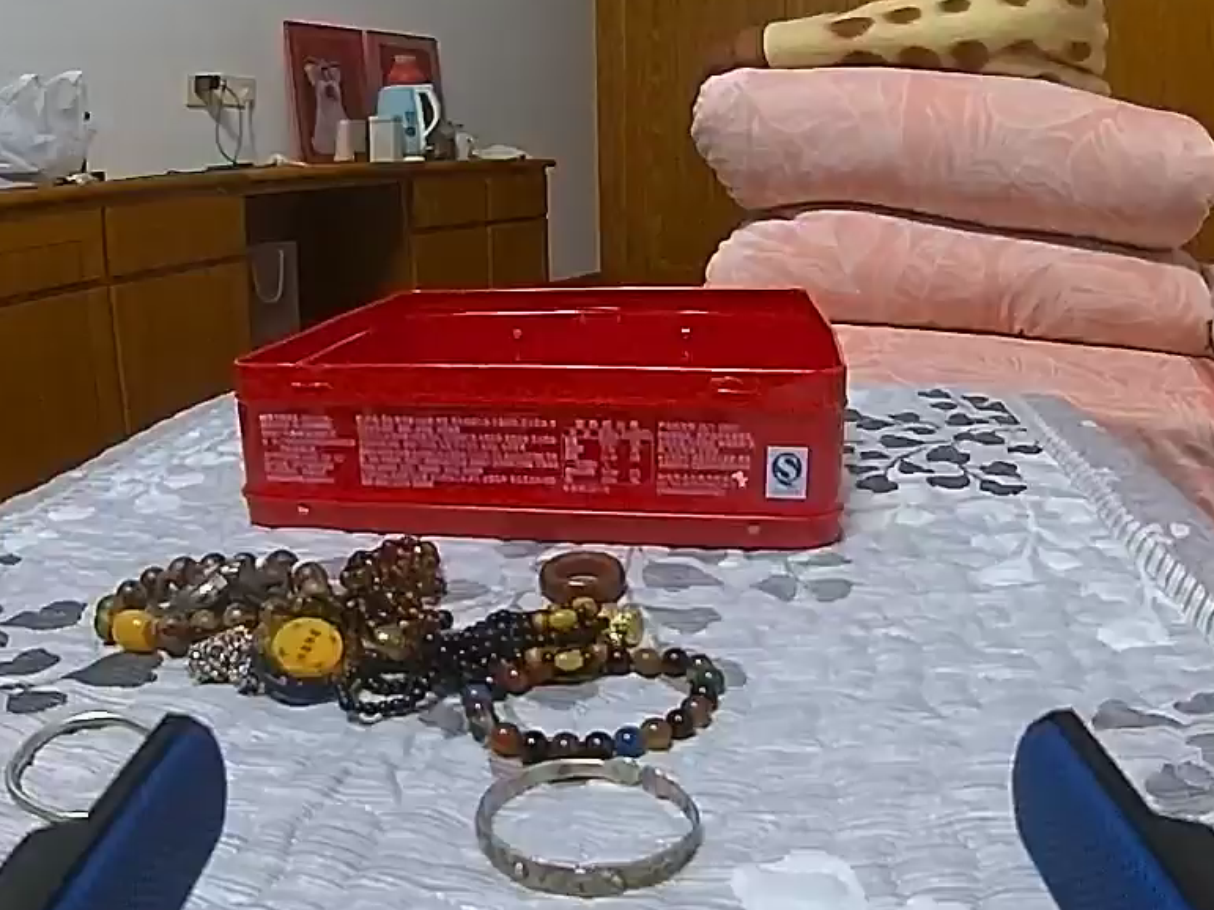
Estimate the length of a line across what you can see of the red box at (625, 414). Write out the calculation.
Physical span ~ 23.7 cm
Edge pixels: (238, 403), (843, 421)
Span in the image = sqrt((843 - 238)**2 + (421 - 403)**2) = 605 px
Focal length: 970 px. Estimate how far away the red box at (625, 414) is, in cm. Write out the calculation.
Distance = focal length * physical span / span in the image = 970 * 23.7 / 605 = 38.0 cm
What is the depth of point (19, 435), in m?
1.500
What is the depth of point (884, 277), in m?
1.083
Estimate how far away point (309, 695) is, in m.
0.252
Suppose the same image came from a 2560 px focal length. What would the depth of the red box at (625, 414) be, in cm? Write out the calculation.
Distance = focal length * physical span / span in the image = 2560 * 23.7 / 605 = 100.3 cm
